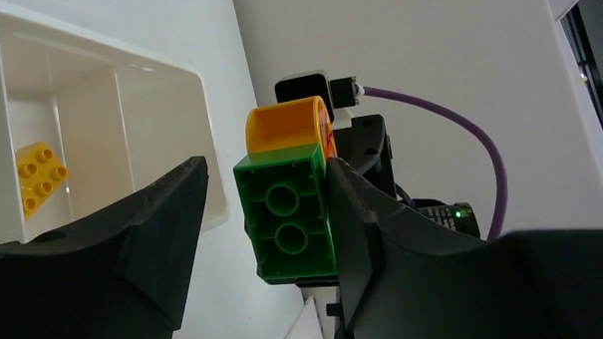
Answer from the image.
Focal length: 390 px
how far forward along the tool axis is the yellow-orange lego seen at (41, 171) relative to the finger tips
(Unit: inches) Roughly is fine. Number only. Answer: 2
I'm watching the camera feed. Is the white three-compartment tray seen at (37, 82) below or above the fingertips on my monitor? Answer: Above
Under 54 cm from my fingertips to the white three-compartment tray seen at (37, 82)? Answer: Yep
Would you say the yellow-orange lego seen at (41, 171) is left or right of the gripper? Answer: left
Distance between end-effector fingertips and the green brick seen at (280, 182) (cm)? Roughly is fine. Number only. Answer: 1
